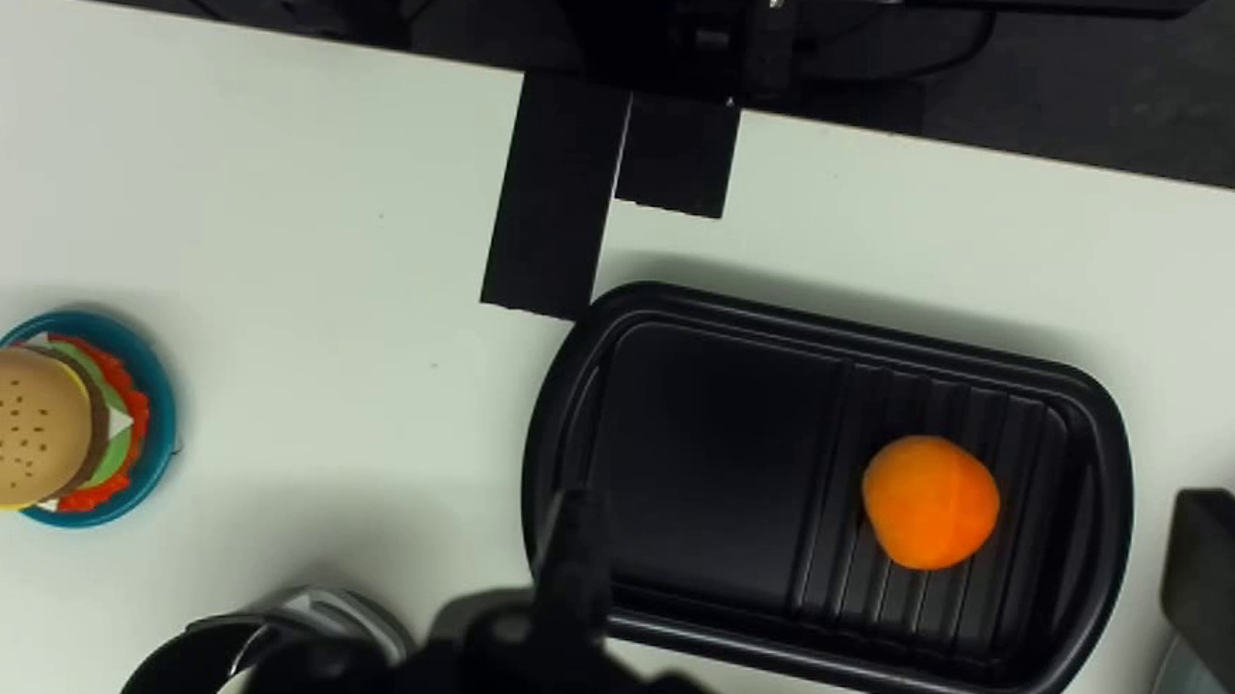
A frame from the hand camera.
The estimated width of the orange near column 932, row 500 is two inches.
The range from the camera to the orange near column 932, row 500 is seventeen inches.
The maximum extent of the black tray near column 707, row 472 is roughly eleven inches.
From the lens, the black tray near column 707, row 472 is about nineteen inches away.
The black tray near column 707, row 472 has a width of six inches.
